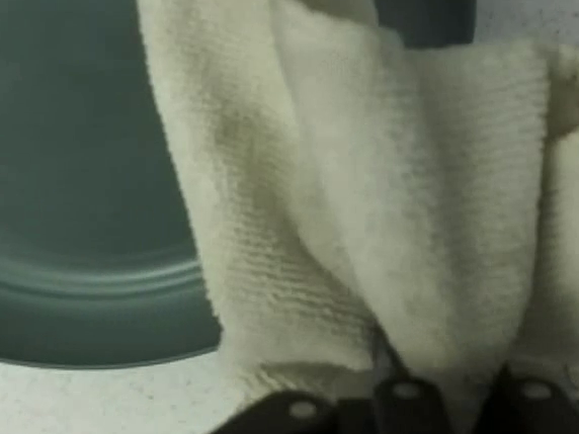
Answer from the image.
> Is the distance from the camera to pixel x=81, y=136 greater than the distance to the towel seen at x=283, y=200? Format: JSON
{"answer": true}
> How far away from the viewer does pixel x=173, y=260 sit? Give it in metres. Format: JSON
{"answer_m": 0.303}
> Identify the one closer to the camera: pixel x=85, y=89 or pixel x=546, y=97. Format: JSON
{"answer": "pixel x=546, y=97"}
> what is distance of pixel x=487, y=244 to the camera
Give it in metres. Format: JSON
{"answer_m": 0.140}
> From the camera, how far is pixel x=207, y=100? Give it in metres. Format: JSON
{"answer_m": 0.157}
